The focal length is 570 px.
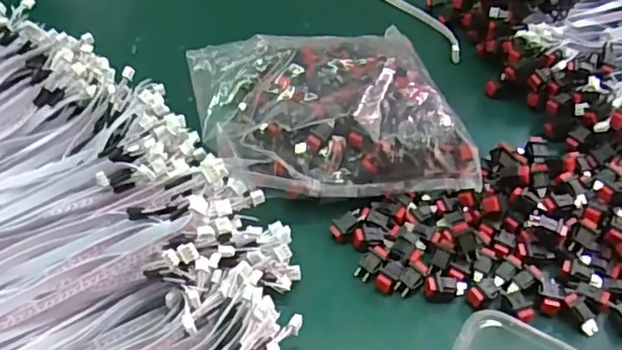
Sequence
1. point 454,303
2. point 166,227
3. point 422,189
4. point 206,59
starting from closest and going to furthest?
1. point 166,227
2. point 454,303
3. point 422,189
4. point 206,59

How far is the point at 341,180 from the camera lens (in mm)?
403

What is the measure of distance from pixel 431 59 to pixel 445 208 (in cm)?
18.6

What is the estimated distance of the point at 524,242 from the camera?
391 millimetres

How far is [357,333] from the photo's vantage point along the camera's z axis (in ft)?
1.153

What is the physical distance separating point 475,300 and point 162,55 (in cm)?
35.2

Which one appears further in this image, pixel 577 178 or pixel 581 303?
pixel 577 178

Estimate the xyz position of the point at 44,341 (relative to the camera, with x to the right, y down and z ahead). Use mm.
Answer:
(-153, 96, 330)

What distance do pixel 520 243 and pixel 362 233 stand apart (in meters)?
0.108

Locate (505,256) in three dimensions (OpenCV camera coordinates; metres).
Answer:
(0.130, 0.054, 0.382)

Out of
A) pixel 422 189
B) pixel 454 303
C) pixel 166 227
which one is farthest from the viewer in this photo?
pixel 422 189

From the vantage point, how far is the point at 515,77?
1.585 ft

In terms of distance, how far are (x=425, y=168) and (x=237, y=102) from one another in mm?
155

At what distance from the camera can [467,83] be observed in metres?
0.518

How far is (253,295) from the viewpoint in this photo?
320 millimetres

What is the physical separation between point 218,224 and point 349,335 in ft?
0.346

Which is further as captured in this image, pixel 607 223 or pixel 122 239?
pixel 607 223

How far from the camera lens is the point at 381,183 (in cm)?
40.9

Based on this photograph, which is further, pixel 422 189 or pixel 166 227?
pixel 422 189

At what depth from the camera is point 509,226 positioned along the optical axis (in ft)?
1.318

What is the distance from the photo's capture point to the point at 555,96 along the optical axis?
1.562ft

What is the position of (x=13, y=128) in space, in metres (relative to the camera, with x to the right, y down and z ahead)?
(-0.217, -0.034, 0.418)

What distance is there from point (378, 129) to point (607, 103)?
19.5cm
